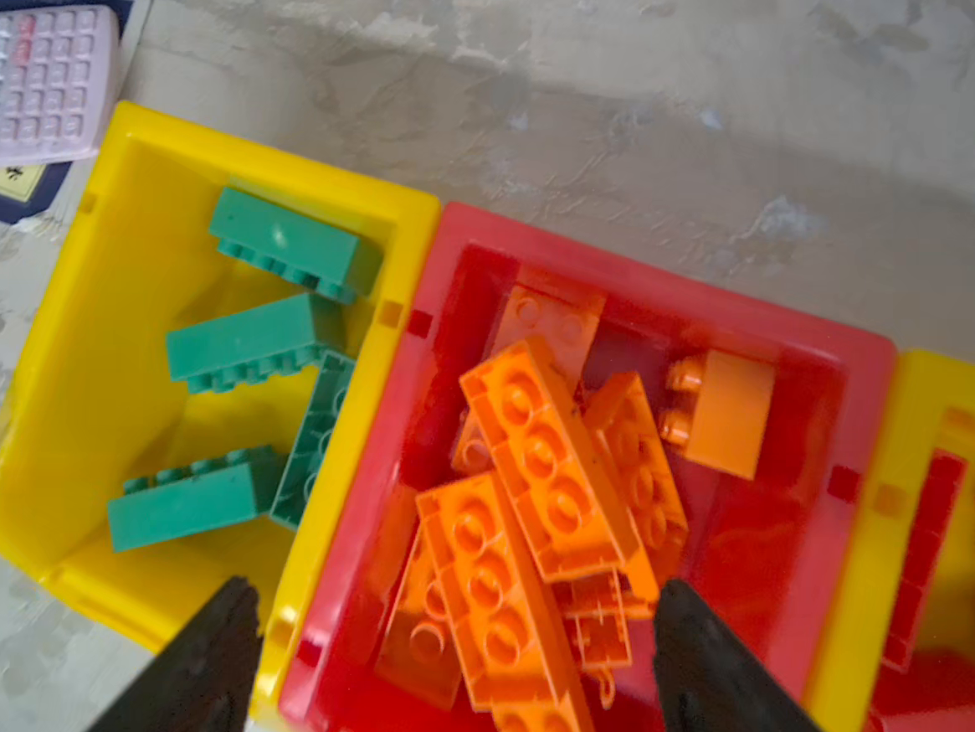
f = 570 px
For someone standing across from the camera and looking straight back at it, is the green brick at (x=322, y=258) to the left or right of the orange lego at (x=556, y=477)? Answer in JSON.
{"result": "right"}
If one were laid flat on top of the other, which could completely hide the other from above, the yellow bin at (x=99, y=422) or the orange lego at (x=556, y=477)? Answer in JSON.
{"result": "the yellow bin"}
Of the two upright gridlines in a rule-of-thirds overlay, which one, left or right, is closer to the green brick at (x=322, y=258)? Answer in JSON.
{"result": "left"}
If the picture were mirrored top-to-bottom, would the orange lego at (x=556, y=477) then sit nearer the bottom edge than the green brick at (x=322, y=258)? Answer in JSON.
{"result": "no"}
